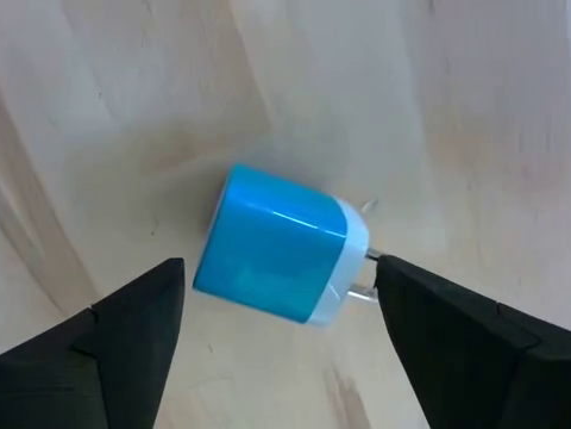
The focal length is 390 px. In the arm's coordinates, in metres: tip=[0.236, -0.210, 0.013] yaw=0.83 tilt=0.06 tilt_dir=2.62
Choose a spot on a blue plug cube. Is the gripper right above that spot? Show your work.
Blue plug cube: pixel (270, 257)
Where the gripper would land: (291, 280)
Gap right in the image: about -0.006 m
Gap up in the image: about 0.009 m
Image right, in the arm's axes = (cos(yaw), sin(yaw)) = (cos(0.83), sin(0.83)) = (0.675, 0.738)
Image up, in the arm's axes = (-sin(yaw), cos(yaw)) = (-0.738, 0.675)
Move = gap right * image right + gap up * image up = -0.006 * (0.675, 0.738) + 0.009 * (-0.738, 0.675) = (-0.011, 0.002) m
Goal = tip + move = (0.236, -0.210) + (-0.011, 0.002) = (0.225, -0.208) m
Length of the move = sqrt((-0.011)^2 + 0.002^2) = 0.011 m
Lined up (within 0.02 m)? 0.011 < 0.02, so yes
